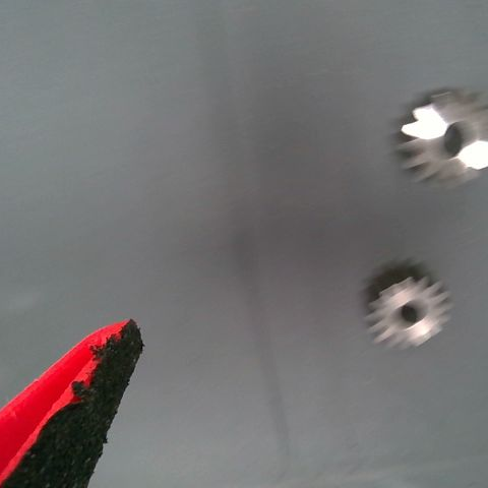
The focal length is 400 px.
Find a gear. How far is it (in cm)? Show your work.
Pixel: (453, 129)
Edge pixels: (437, 93), (462, 181)
Span in pixels = √((462 - 437)² + (181 - 93)²) = 91 px
Real span ≈ 4.6 cm
Distance = focal length · real span / span in pixels = 400 · 4.6 / 91 = 20.2 cm
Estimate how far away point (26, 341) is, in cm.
22.7
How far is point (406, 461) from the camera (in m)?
0.284
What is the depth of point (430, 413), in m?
0.266
